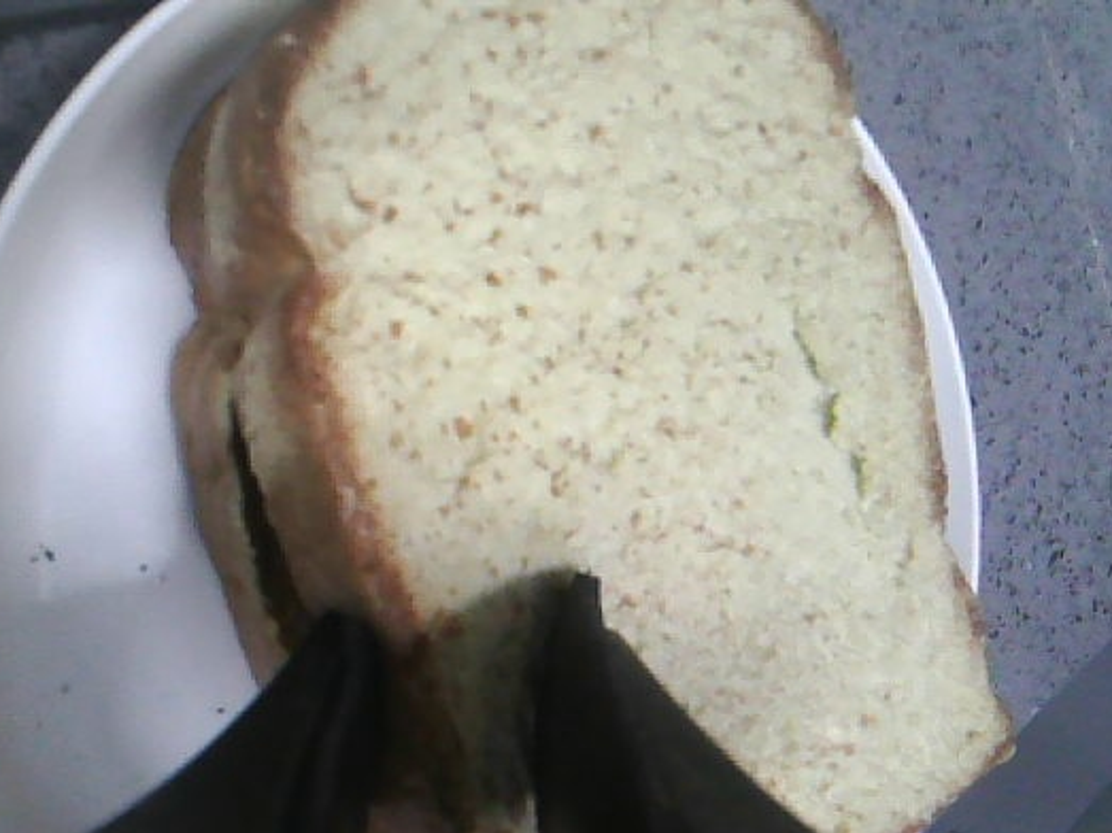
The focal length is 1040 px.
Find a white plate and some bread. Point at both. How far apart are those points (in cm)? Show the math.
White plate: pixel (77, 638), depth ≈ 13.2 cm
Bread: pixel (549, 270), depth ≈ 12.2 cm
Offset in the image plane ≈ 7.4 cm
Depth offset = 13.2 - 12.2 = 1.0 cm
Total distance = sqrt(offset in the image plane^2 + depth offset^2) = sqrt(7.4^2 + 1.0^2) = 7.5 cm
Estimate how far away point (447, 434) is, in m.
0.115
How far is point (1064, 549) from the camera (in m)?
0.261
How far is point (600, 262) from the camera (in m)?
0.127
